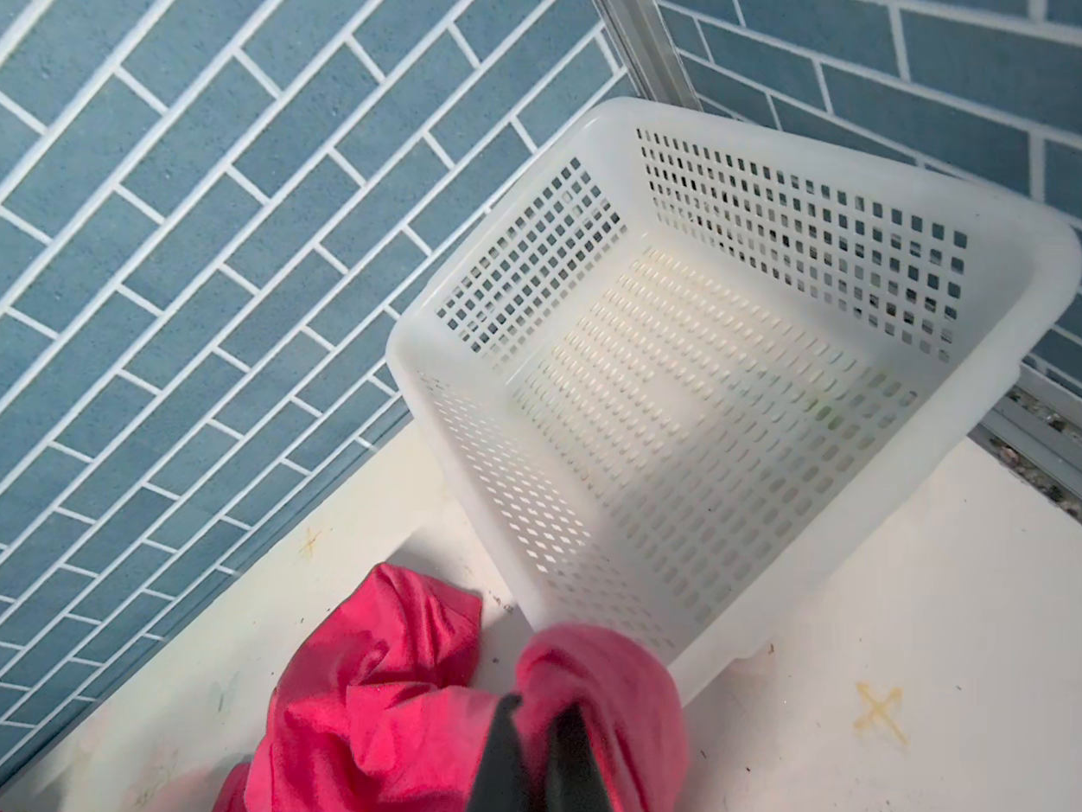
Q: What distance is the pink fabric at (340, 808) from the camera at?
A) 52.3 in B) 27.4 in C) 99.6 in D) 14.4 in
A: D) 14.4 in
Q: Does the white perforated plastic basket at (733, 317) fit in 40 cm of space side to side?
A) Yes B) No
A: A) Yes
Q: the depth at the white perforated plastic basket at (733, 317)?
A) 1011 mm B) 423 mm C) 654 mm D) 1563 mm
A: B) 423 mm
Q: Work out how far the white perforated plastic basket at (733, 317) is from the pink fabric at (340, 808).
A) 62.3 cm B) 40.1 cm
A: B) 40.1 cm
